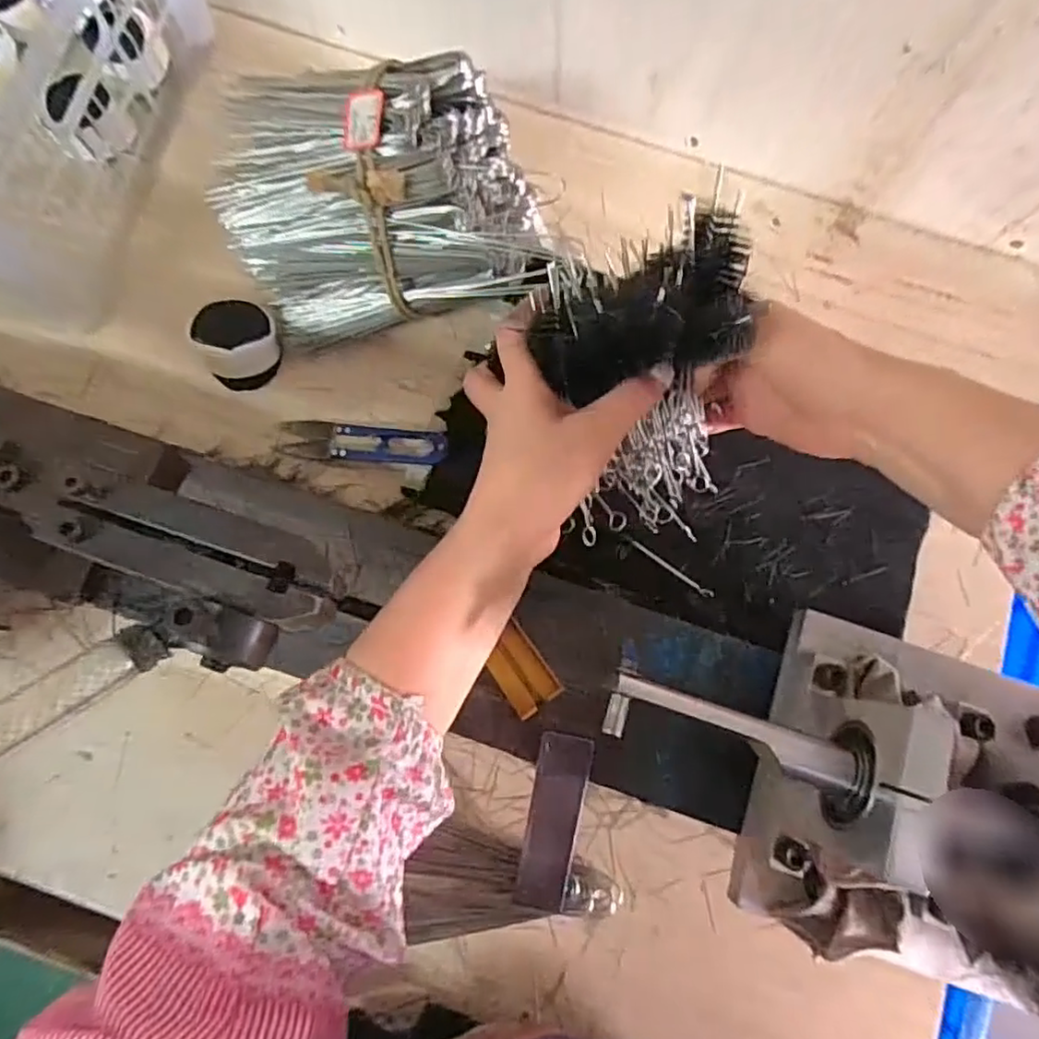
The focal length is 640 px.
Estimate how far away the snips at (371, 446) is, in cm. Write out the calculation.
Edge pixels: (279, 437), (445, 452)
True size ≈ 10.9 cm
Size in the image = √((445 − 279)² + (452 − 437)²) = 167 px
Distance = focal length × true size ÷ size in the image = 640 × 10.9 ÷ 167 = 41.8 cm
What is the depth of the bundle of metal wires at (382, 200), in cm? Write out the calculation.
Edge pixels: (208, 200), (508, 127)
True size ≈ 19.5 cm
Size in the image = √((508 − 208)² + (200 − 127)²) = 309 px
Distance = focal length × true size ÷ size in the image = 640 × 19.5 ÷ 309 = 40.4 cm
